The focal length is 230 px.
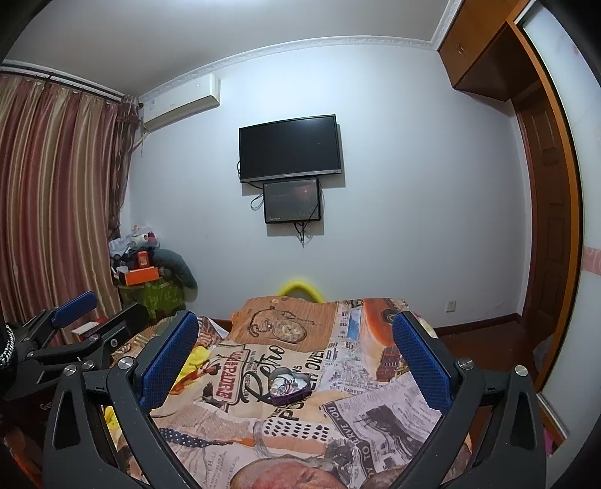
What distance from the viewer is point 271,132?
1.520 m

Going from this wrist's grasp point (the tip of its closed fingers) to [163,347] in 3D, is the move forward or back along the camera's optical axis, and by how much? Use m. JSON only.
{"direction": "back", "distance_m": 0.042}

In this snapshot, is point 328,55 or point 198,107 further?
point 198,107

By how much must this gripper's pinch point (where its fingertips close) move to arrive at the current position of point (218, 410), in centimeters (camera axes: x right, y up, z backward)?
(-16.1, -31.5, -26.9)

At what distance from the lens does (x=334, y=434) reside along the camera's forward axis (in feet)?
1.014

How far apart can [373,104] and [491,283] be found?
1718mm

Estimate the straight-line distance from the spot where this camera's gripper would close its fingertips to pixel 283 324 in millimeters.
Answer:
777

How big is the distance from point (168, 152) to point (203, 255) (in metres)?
1.022

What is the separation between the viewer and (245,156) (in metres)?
1.578

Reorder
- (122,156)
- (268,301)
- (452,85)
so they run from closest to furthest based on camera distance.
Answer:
(268,301) < (452,85) < (122,156)

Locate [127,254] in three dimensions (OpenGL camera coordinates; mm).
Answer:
(-1345, -45, -1547)

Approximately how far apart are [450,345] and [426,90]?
6.604 ft

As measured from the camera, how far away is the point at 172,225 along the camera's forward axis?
1.855 m

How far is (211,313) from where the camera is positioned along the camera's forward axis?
74.13 inches

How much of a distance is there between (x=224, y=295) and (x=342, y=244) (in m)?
1.022

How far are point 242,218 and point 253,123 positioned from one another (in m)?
0.757

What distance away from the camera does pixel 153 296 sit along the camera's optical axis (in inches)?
59.10

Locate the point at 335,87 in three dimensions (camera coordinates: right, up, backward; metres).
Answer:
(0.331, 1.232, -1.447)

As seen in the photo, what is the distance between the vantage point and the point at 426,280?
150.6cm

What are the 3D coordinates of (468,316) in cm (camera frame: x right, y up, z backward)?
(146.7, -56.6, -146.7)

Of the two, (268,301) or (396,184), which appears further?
(396,184)

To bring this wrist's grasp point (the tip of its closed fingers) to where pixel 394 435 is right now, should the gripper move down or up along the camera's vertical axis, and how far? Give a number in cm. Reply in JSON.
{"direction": "down", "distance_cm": 30.7}

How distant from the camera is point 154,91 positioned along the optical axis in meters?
1.715

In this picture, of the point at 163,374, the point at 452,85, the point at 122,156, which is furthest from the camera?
the point at 122,156

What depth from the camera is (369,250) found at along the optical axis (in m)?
1.565

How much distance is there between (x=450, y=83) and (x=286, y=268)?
6.898 ft
